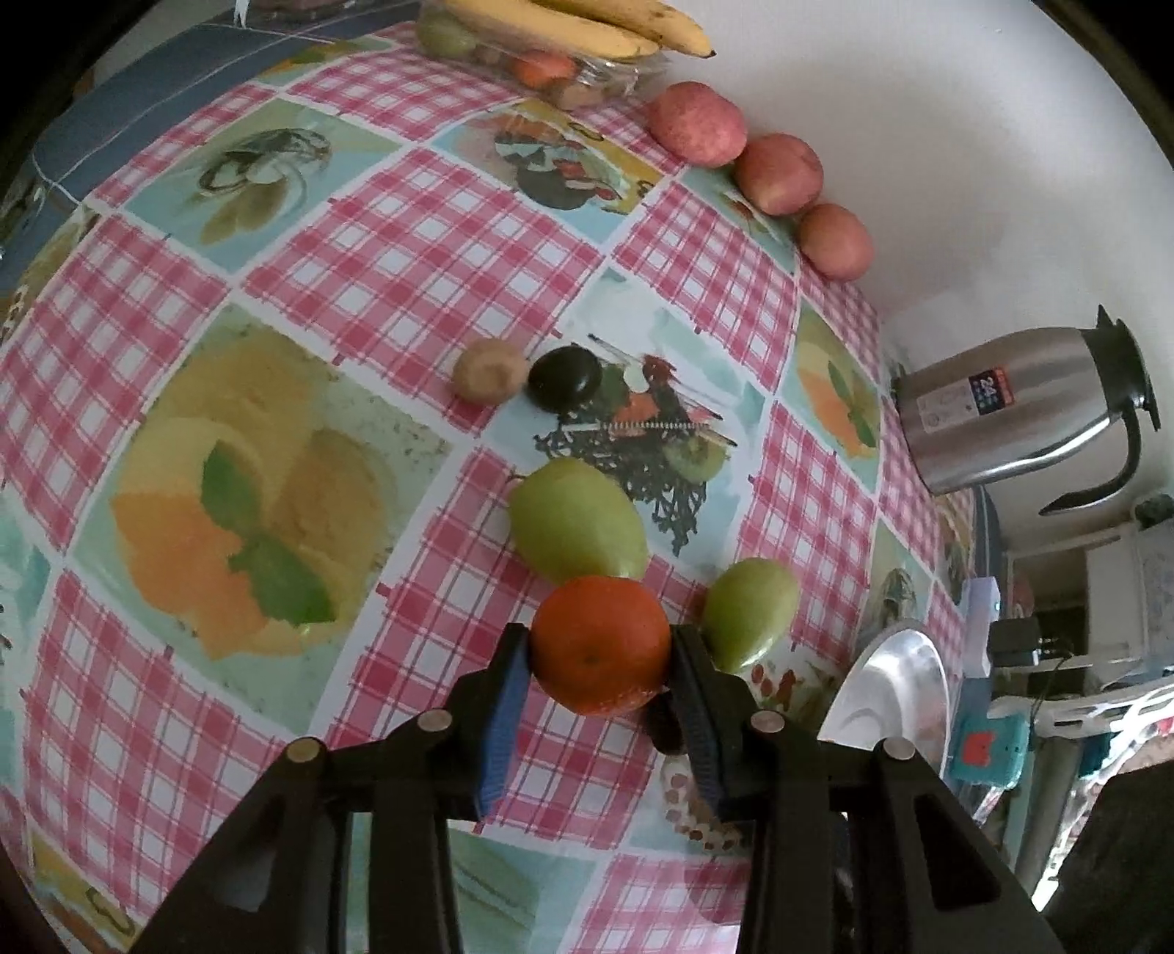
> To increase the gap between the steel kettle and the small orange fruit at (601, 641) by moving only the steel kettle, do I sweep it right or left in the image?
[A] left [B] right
B
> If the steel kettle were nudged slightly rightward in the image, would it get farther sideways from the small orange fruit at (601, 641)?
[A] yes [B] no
A
